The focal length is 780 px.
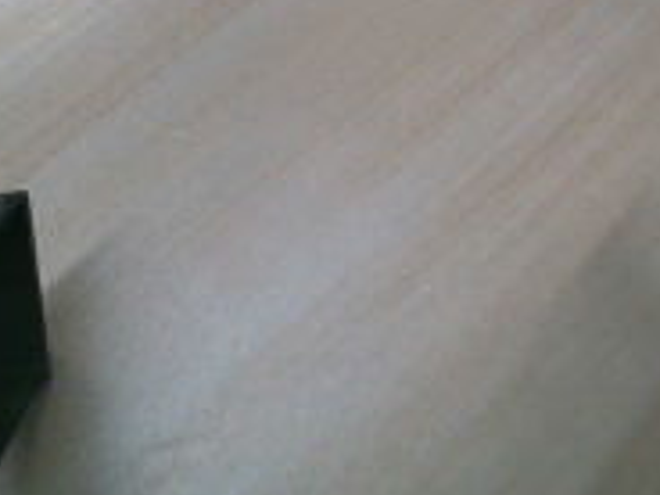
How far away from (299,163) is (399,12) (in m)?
0.03

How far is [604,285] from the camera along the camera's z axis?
0.11 meters

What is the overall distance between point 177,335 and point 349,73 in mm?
48

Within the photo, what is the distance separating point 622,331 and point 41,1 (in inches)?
4.02

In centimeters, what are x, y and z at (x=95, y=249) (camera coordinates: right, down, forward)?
(-3.3, 0.0, 10.7)

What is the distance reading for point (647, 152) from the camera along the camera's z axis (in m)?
0.12

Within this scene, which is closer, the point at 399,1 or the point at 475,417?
the point at 475,417

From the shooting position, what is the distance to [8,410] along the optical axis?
81 mm

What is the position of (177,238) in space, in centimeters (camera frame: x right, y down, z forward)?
(-2.1, -0.1, 10.8)

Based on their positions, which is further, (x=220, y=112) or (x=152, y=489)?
(x=220, y=112)

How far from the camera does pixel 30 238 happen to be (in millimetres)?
84

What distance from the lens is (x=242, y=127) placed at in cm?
11.5

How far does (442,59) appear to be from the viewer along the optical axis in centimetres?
12.2

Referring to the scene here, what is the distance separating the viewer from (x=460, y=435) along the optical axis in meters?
0.10

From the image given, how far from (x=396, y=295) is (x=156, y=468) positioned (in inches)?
1.48

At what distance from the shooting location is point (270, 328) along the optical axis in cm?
10.3

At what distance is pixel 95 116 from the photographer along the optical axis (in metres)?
0.12

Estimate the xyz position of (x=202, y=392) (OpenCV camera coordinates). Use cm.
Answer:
(-1.6, 1.8, 10.0)

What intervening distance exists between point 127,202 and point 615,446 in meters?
0.07

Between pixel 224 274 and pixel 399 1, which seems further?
pixel 399 1

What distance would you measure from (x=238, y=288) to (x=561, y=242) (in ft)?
0.15
